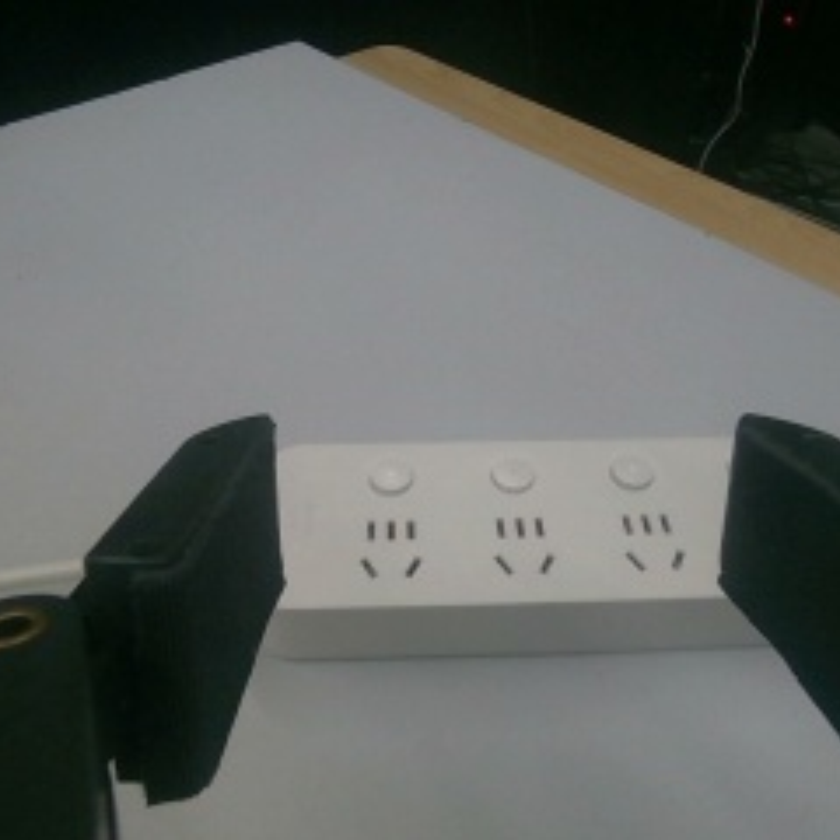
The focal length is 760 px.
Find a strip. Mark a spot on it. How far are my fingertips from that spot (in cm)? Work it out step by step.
Where the fingertips would meet: pixel (479, 463), depth ~ 11.2 cm
Strip: pixel (502, 544), depth ~ 24.1 cm
Ahead = object depth - fingertip depth = 24.1 - 11.2 = 12.9 cm
Right of the fingertips ~ 1.8 cm
Down from the fingertips ~ 3.3 cm
Straight-line distance = sqrt(ahead**2 + right**2 + down**2) = sqrt(12.9**2 + 1.8**2 + 3.3**2) = 13.4 cm
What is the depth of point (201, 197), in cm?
44.7
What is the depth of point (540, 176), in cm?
47.1
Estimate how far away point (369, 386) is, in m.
0.337
